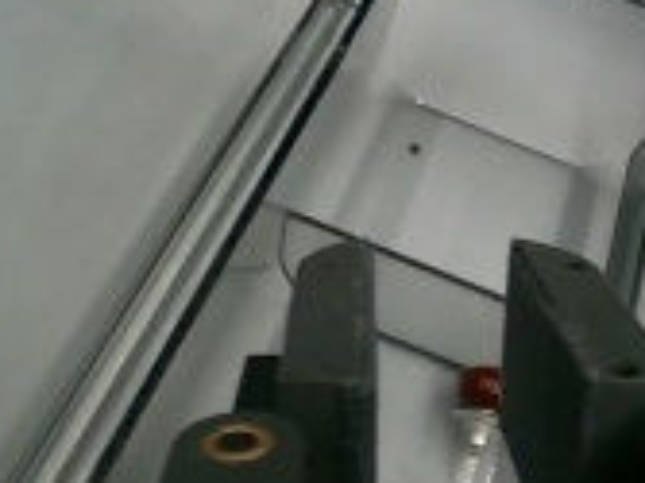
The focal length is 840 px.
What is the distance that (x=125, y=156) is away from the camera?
0.574ft

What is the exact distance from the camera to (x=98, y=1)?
0.653ft

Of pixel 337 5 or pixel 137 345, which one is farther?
pixel 337 5

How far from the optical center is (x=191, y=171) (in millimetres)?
175

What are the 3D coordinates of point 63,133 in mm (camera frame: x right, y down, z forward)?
(-53, -22, 176)

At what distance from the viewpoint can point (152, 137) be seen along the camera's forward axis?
0.178 meters

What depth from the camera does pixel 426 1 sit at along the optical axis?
0.170 metres

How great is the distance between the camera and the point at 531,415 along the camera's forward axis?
85 mm

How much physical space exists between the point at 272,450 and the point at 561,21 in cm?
12.1

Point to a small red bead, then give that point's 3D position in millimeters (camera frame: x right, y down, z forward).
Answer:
(480, 384), at (29, 26, 150)

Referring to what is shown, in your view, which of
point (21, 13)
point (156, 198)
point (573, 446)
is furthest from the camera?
point (21, 13)

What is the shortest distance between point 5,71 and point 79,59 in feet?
0.050

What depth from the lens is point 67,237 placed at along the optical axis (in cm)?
16.2

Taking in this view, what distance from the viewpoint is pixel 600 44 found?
16.1 centimetres

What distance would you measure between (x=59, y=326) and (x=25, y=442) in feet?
0.072

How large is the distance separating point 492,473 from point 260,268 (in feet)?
0.189

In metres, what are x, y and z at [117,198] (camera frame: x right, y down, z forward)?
(-0.040, -0.008, 0.168)
